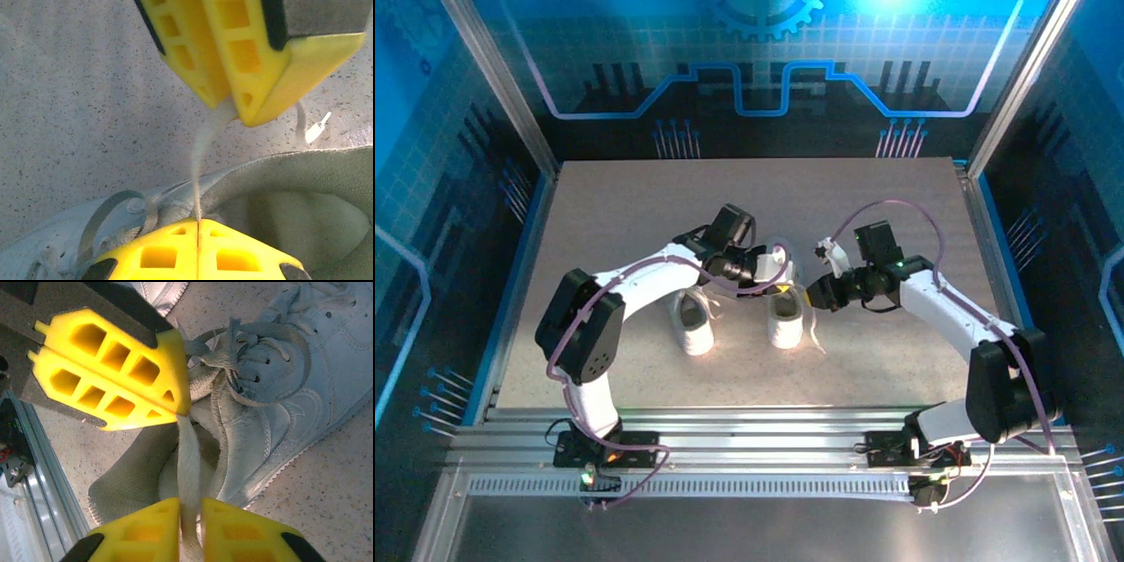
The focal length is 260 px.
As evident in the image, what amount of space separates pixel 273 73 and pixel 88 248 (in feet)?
0.408

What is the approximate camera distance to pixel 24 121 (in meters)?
0.299

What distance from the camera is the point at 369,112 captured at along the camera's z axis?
0.674 ft

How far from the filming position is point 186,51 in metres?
0.094

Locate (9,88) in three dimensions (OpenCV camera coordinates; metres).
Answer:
(-0.221, -0.064, 0.326)

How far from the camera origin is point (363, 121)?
0.204 meters

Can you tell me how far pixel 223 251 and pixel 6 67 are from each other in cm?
38.9

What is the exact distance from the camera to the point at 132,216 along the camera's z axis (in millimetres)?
142

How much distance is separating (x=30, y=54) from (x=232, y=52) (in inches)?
14.05

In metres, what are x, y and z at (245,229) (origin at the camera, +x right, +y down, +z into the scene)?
(0.036, 0.054, 0.153)

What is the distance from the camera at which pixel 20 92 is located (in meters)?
0.318

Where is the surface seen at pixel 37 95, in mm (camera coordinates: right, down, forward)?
(-177, -53, 310)

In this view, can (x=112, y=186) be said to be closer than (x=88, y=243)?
No

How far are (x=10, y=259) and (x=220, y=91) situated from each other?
0.183m

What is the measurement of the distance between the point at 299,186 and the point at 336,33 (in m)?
0.082

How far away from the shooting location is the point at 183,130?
0.243 meters

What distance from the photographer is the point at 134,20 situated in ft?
1.040

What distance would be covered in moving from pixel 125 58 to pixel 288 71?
10.40 inches

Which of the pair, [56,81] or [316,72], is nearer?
[316,72]

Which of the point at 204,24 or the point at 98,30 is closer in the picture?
the point at 204,24

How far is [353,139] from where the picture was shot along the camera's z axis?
201 millimetres

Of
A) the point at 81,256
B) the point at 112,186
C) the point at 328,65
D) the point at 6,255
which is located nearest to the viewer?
the point at 328,65

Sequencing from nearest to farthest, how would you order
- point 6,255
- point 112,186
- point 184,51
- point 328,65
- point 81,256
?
point 328,65 → point 184,51 → point 81,256 → point 6,255 → point 112,186
